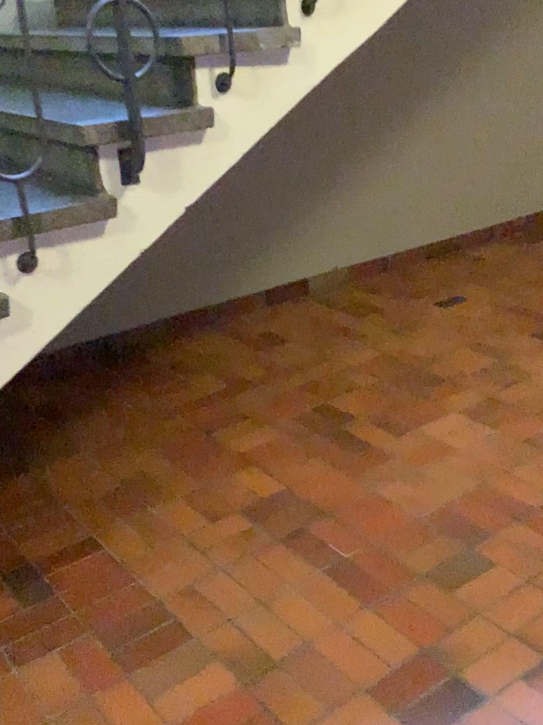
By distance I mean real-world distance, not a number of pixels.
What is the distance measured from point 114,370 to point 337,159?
5.69 ft

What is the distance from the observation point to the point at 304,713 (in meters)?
2.02

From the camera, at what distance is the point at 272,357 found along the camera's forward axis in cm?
387

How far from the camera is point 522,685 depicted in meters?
2.05

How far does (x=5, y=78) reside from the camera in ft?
8.81

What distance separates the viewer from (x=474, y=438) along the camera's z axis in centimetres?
310

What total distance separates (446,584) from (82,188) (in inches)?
56.1

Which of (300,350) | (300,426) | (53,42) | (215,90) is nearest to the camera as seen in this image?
(215,90)

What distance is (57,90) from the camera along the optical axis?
246cm

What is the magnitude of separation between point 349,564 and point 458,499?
48 cm

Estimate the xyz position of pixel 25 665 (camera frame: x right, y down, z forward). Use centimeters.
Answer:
(-61, 75, 221)

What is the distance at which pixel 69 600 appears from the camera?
2424 millimetres

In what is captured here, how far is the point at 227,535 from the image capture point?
8.74 ft

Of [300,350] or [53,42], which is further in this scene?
[300,350]

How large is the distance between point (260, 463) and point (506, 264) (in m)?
2.49

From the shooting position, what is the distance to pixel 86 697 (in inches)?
82.7

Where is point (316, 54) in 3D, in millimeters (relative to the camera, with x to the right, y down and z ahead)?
(121, -825, 2255)

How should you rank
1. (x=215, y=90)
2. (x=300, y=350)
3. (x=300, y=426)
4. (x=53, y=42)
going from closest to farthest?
(x=215, y=90) → (x=53, y=42) → (x=300, y=426) → (x=300, y=350)

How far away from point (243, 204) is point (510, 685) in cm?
284

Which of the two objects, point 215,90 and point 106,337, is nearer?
point 215,90

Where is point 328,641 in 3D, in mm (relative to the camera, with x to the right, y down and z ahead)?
(145, 699, 2221)

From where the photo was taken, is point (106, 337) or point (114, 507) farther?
point (106, 337)

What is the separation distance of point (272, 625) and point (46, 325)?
3.18 ft
